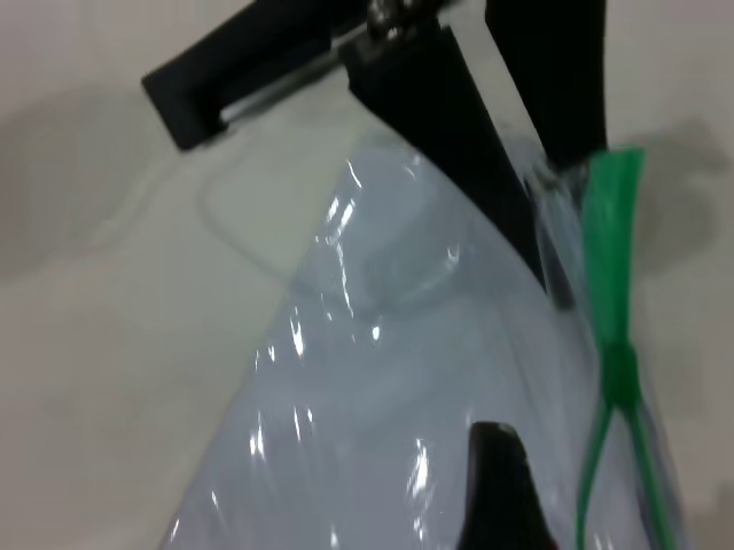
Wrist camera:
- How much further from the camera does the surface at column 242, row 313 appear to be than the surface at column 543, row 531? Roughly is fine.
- ~233mm.
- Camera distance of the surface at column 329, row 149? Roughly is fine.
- ~338mm.
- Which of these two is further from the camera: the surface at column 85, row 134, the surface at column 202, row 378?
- The surface at column 85, row 134.
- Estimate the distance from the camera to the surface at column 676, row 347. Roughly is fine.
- ~256mm.
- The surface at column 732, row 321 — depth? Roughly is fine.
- ~253mm.
